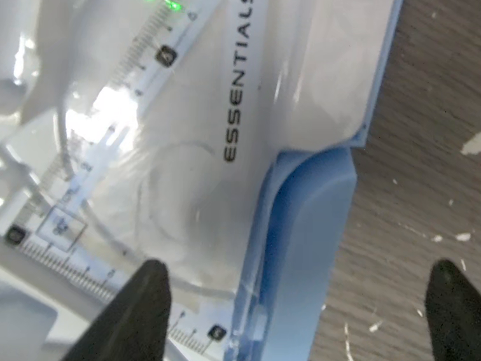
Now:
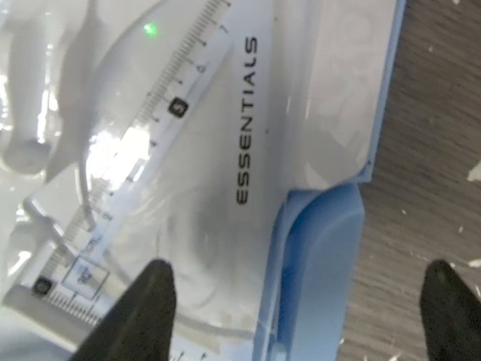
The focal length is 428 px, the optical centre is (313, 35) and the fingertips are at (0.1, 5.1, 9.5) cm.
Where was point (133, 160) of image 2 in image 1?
[116, 109]
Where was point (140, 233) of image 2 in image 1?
[120, 186]
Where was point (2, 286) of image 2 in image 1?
out of view
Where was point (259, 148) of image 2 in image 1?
[250, 104]
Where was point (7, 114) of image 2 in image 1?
out of view
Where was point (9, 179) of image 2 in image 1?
out of view
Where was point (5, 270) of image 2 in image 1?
out of view
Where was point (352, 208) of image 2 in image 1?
[343, 173]
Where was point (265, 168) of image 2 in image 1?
[255, 125]
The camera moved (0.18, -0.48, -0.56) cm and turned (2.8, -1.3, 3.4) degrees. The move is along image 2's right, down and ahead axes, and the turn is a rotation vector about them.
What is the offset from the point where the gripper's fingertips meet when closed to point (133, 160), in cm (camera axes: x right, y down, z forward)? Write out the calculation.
Match in image 1: (116, 109)
Lens distortion: small, but non-square pixels can throw off triangulation
Depth ≈ 9.5 cm
Right of the camera ≈ -4.0 cm
Down from the camera ≈ 2.6 cm
Offset = (right, down, depth) − fingertips = (-4.0, 2.6, 9.5) − (0.1, 5.1, 9.5) = (-4.1, -2.5, 0.0) cm
Is that point where the fingertips would close? no
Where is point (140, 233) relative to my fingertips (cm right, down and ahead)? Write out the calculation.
Match in image 1: (120, 186)
Lens distortion: small, but non-square pixels can throw off triangulation
Depth ≈ 9.8 cm
Right of the camera ≈ -3.9 cm
Down from the camera ≈ 4.2 cm
Offset = (right, down, depth) − fingertips = (-3.9, 4.2, 9.8) − (0.1, 5.1, 9.5) = (-4.0, -0.9, 0.3) cm
Is that point where the fingertips would close? maybe
